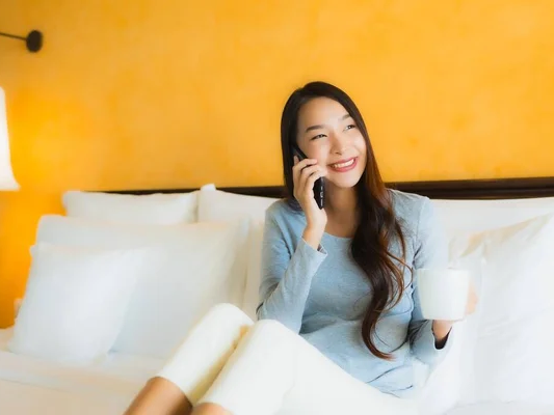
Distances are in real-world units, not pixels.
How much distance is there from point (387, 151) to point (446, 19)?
437 millimetres

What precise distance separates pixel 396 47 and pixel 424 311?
3.74 ft

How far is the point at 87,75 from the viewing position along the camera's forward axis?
284 centimetres

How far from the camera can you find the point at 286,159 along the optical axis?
1633mm

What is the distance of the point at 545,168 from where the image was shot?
183 centimetres

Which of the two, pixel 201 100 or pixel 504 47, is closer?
pixel 504 47

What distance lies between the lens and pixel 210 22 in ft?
8.12

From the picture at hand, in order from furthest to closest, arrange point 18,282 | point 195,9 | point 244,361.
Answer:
point 18,282 → point 195,9 → point 244,361

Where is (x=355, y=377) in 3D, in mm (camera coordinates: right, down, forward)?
(170, 366, 1406)

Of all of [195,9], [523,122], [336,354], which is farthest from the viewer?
[195,9]

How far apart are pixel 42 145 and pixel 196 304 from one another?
149 centimetres

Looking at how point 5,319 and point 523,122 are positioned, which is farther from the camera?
point 5,319

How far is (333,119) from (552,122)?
693 mm

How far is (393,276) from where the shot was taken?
1.46 m

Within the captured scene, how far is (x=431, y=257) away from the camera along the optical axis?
1.49 metres

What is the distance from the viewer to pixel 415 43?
201 centimetres

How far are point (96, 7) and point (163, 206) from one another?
1.07 metres

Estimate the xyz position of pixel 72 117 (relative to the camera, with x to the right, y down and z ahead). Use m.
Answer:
(-0.91, -0.40, 2.90)

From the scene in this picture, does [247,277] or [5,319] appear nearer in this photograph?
[247,277]

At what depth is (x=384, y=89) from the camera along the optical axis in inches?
81.8

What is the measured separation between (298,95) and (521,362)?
0.80 meters

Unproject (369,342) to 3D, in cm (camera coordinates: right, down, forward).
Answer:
(20, 29, 141)

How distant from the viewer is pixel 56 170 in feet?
9.75
